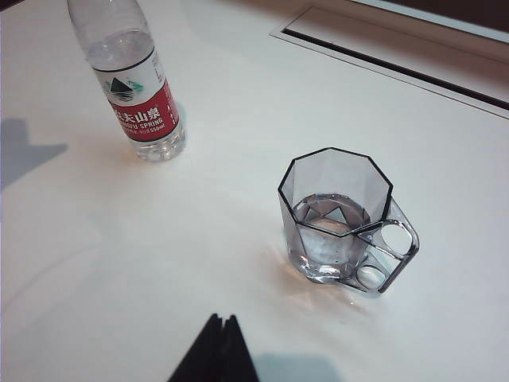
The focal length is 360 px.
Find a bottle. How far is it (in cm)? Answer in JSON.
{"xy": [112, 31], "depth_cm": 29.9}
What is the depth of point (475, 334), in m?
0.292
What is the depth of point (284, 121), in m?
0.458
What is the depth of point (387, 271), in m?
0.319
